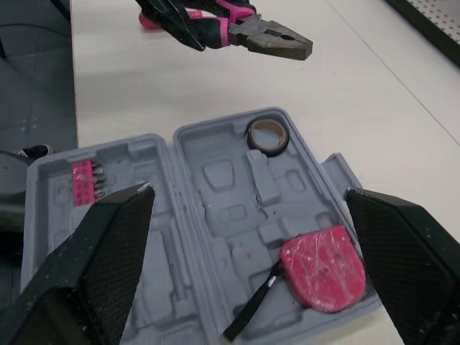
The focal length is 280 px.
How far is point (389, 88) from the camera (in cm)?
35.0
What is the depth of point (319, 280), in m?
0.203
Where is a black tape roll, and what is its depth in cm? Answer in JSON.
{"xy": [259, 123], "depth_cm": 28.7}
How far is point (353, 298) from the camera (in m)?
0.198
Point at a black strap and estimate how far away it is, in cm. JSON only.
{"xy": [241, 320], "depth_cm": 19.0}
